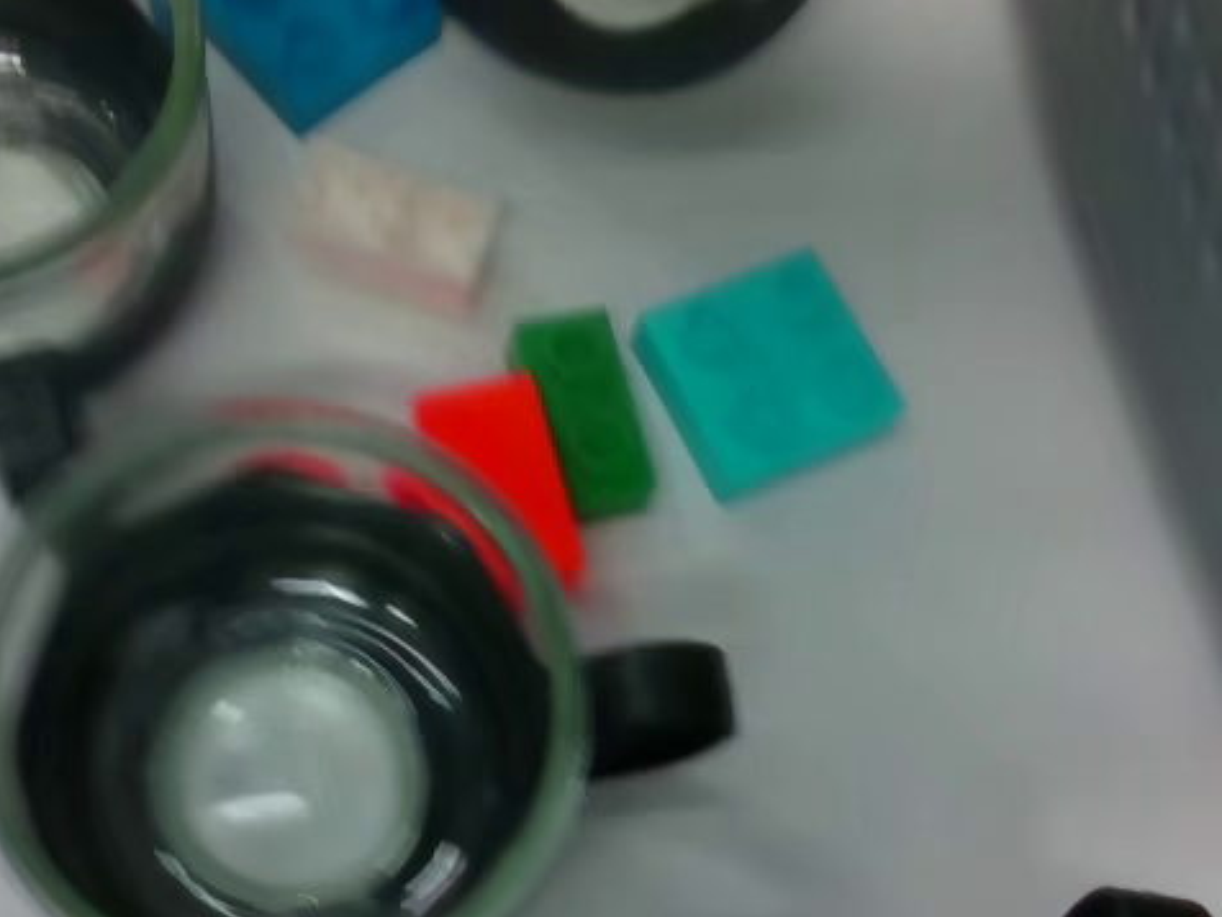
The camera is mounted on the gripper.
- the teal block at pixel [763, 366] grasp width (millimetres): 33
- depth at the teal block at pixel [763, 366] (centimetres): 25
